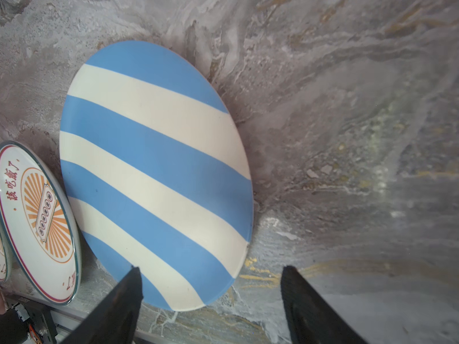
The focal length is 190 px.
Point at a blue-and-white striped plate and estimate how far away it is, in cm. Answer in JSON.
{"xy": [156, 168], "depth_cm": 15.3}
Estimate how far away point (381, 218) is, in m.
0.095
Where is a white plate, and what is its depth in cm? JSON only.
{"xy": [38, 221], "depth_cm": 27.2}
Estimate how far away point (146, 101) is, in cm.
14.4
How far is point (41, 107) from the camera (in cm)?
22.0
